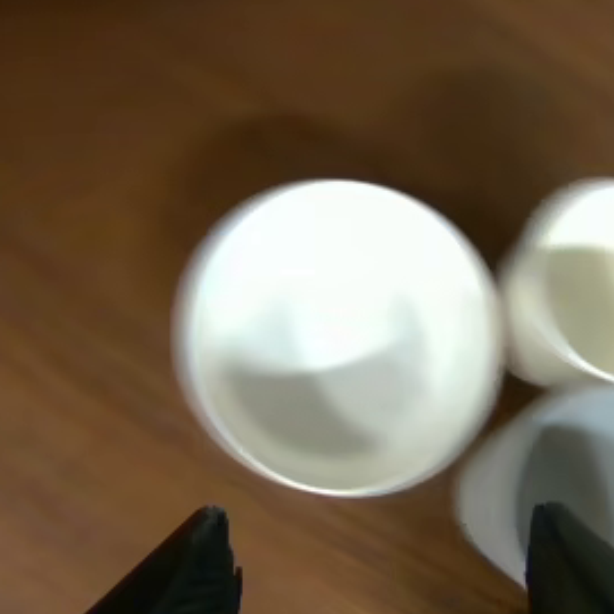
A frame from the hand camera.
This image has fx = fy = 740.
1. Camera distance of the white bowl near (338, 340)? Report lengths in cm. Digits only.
32.3
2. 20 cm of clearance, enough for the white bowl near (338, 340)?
yes
